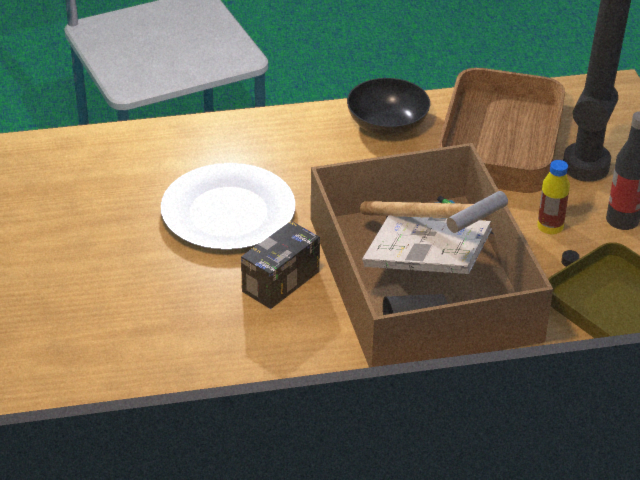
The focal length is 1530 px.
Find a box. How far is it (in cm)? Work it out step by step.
Position in the image: (280, 264)
Edges: (243, 292), (317, 236)
Size in pixels = sqrt((317 - 243)**2 + (292 - 236)**2) = 93 px
Real size ~ 15.9 cm
Distance = focal length * real size / size in pixels = 1530 * 15.9 / 93 = 261.6 cm
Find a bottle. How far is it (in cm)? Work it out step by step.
Position in the image: (554, 199)
Edges: (541, 195), (567, 198)
Size in pixels = sqrt((567 - 541)**2 + (198 - 195)**2) = 26 px
Real size ~ 4.7 cm
Distance = focal length * real size / size in pixels = 1530 * 4.7 / 26 = 276.6 cm
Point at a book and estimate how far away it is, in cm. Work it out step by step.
Position in the image: (426, 245)
Edges: (373, 240), (482, 247)
Size in pixels = sqrt((482 - 373)**2 + (247 - 240)**2) = 109 px
Real size ~ 18.9 cm
Distance = focal length * real size / size in pixels = 1530 * 18.9 / 109 = 265.3 cm
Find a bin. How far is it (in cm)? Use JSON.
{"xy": [507, 124], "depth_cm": 298.6}
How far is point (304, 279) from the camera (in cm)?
262.7
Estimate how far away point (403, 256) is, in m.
2.522
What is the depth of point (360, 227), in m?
2.745
